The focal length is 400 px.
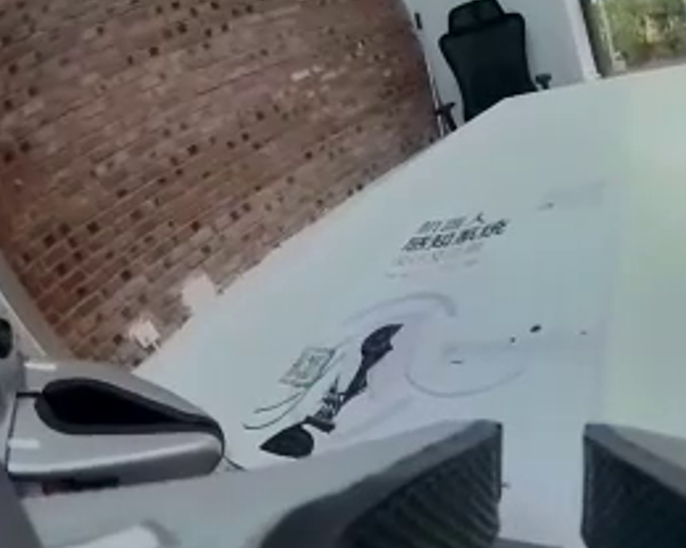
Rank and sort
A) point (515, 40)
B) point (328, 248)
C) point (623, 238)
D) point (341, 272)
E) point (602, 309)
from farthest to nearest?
1. point (515, 40)
2. point (328, 248)
3. point (341, 272)
4. point (623, 238)
5. point (602, 309)

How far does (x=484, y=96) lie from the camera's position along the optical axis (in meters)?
2.085

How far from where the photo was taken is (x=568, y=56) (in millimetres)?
1831

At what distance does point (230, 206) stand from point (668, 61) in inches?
102.08

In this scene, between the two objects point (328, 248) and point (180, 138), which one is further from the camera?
point (180, 138)

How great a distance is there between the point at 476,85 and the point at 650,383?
2345mm

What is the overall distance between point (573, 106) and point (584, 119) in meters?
0.115

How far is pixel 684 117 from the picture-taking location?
29.6 centimetres

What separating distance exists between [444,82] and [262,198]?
148.7 centimetres

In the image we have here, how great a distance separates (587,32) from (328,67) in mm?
1584

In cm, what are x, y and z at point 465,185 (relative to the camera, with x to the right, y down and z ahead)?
(12.6, -9.5, 41.1)

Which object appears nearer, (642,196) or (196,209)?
(642,196)

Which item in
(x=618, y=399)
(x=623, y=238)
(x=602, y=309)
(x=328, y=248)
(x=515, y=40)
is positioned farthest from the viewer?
(x=515, y=40)

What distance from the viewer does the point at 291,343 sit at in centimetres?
27.8

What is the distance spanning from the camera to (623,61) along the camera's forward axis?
71.32 inches

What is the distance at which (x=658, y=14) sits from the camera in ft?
4.841

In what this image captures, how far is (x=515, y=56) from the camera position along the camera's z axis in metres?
1.902

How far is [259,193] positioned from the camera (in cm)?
214.4

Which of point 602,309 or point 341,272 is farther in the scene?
point 341,272

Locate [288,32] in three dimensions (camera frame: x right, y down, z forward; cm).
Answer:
(-38.4, -127.6, 209.5)

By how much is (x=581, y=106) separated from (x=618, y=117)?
0.136m

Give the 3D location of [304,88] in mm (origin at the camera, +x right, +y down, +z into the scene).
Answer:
(-264, -1001, 2197)

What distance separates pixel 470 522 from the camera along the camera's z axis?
0.090m
